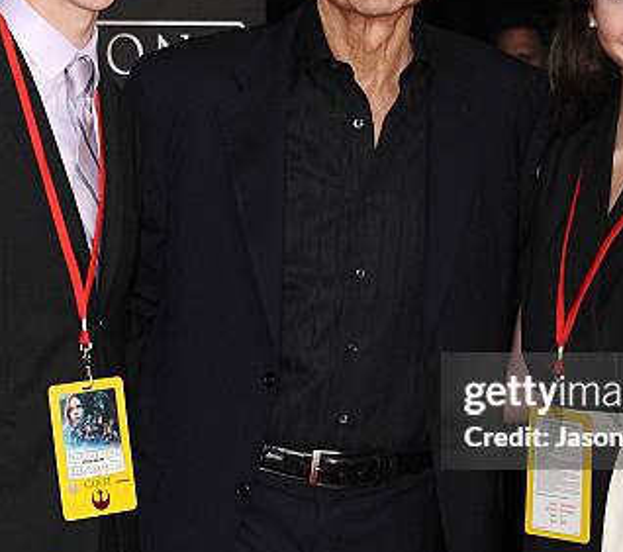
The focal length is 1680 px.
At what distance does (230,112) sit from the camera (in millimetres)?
2497

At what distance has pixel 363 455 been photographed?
2.44m

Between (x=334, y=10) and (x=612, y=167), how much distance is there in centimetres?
48

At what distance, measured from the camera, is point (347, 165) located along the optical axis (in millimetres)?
2488

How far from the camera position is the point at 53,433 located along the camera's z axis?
2.13 metres

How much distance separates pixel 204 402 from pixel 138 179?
0.34 m

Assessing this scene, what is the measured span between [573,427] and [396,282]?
33 centimetres

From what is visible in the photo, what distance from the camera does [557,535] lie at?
239cm

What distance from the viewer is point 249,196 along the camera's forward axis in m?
2.43

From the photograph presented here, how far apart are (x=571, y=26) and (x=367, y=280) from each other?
0.57m

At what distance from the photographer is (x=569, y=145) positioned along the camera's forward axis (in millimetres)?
2559

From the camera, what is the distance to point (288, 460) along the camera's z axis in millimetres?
2420

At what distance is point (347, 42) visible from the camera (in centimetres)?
255

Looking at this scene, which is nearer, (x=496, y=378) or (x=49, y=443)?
(x=49, y=443)

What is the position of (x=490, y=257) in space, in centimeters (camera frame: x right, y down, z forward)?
(27, -3, 255)

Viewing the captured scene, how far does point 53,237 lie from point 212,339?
0.39 metres

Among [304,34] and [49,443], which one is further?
[304,34]

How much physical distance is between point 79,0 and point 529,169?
0.80 m

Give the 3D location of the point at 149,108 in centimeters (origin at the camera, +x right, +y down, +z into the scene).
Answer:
(-24, -25, 252)

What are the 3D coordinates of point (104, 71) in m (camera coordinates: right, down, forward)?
(-0.42, -0.41, 3.39)
